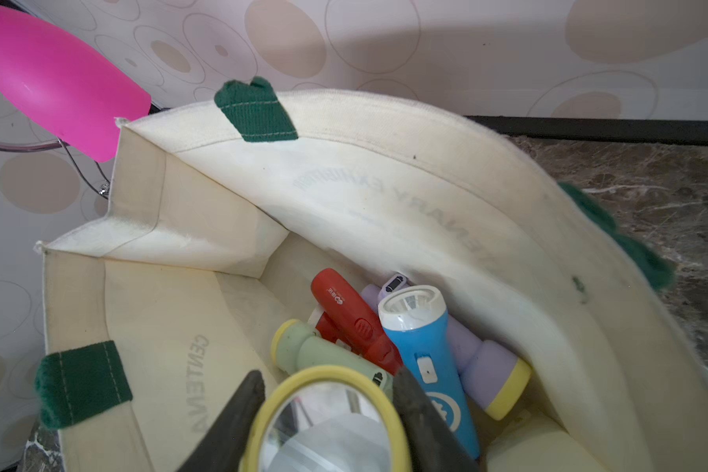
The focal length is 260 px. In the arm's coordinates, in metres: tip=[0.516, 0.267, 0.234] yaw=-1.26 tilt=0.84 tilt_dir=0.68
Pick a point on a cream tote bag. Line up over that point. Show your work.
Cream tote bag: pixel (402, 196)
Spot straight below the gripper: (394, 349)
Error right in the image ≈ 0.025 m
Error up in the image ≈ 0.087 m
Image right, in the arm's axes = (cos(yaw), sin(yaw)) = (cos(-1.26), sin(-1.26)) = (0.306, -0.952)
Image up, in the arm's axes = (-sin(yaw), cos(yaw)) = (0.952, 0.306)
Move = error right * image right + error up * image up = 0.025 * (0.306, -0.952) + 0.087 * (0.952, 0.306) = (0.090, 0.003) m
Goal = tip + move = (0.516, 0.267) + (0.090, 0.003) = (0.606, 0.270) m
Length of the move = sqrt(0.090^2 + 0.003^2) = 0.090 m
Lined up to begin with (within 0.02 m)? 0.090 >= 0.02, so no
